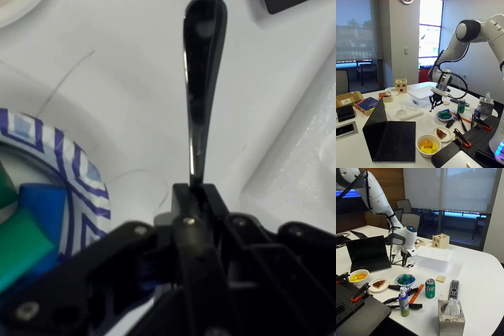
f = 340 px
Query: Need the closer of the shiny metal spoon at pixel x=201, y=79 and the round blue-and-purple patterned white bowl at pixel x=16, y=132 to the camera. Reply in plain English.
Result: The nearer one is the shiny metal spoon.
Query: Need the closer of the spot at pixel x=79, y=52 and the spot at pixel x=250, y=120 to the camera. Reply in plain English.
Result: The nearer one is the spot at pixel x=79, y=52.
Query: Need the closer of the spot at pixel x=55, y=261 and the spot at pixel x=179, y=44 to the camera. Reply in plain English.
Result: The nearer one is the spot at pixel x=55, y=261.
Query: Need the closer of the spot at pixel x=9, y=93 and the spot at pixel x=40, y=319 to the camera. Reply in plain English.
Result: The nearer one is the spot at pixel x=40, y=319.
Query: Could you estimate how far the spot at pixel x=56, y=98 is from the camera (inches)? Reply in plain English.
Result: Approximately 9.2 inches.
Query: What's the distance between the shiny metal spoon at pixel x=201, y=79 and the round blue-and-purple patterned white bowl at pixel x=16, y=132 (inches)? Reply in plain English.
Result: roughly 4.4 inches
